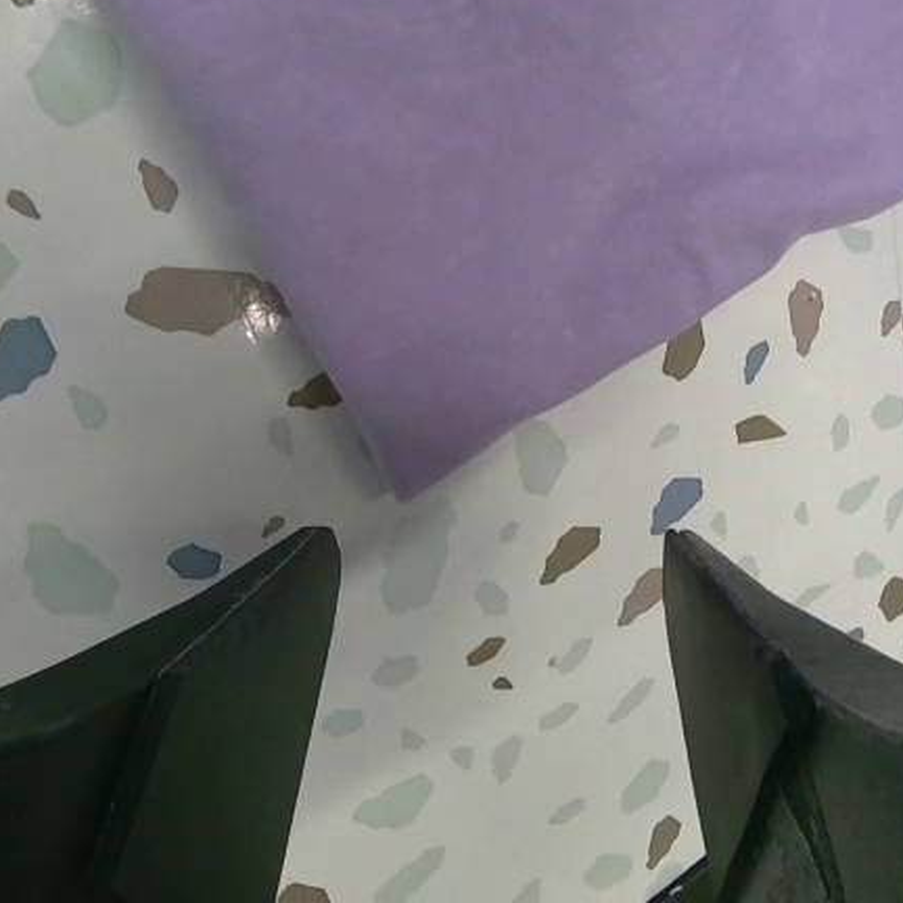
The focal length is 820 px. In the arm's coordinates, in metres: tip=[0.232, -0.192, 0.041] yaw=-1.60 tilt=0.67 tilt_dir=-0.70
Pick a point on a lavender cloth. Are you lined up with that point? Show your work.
Lavender cloth: at (513, 130)
Where the gripper would land if lowered straight down: (444, 486)
Offset right in the picture ≈ 0.014 m
Offset up in the picture ≈ 0.071 m
Picture right, in the arm's axes = (cos(yaw), sin(yaw)) = (cos(-1.60), sin(-1.60)) = (-0.029, -1.000)
Picture up, in the arm's axes = (-sin(yaw), cos(yaw)) = (1.000, -0.029)
Move = offset right * picture right + offset up * picture up = 0.014 * (-0.029, -1.000) + 0.071 * (1.000, -0.029) = (0.071, -0.016) m
Goal = tip + move = (0.232, -0.192) + (0.071, -0.016) = (0.303, -0.208) m
Length of the move = sqrt(0.071^2 + (-0.016)^2) = 0.073 m
Lined up (within 0.02 m)? 0.073 >= 0.02, so no
